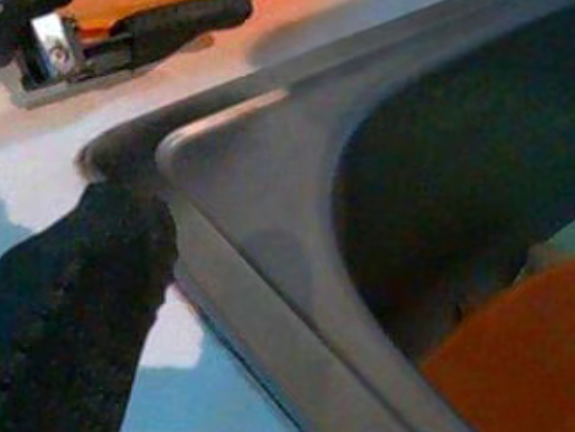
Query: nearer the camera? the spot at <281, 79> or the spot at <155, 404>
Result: the spot at <155, 404>
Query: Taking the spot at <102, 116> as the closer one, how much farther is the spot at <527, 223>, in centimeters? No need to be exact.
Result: 11 centimetres
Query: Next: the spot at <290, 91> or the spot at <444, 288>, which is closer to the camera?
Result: the spot at <290, 91>
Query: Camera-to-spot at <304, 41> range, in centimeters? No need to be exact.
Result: 31 centimetres
